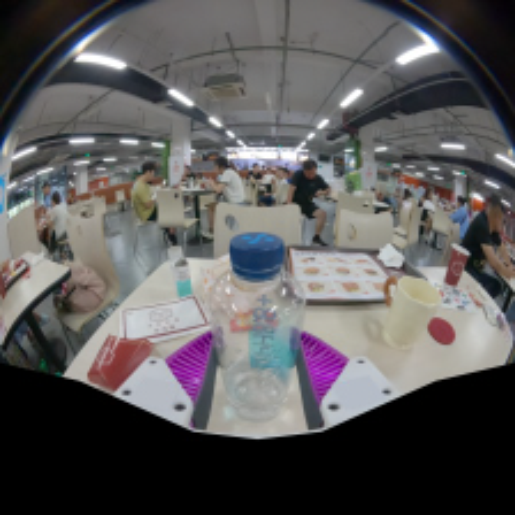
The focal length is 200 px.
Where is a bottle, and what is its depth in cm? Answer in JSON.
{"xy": [256, 309], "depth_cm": 9.2}
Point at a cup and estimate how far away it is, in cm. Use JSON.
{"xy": [414, 302], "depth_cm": 21.3}
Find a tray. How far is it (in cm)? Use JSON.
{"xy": [410, 270], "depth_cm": 47.3}
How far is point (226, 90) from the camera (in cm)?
295.2
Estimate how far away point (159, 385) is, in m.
0.07
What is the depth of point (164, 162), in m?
6.01
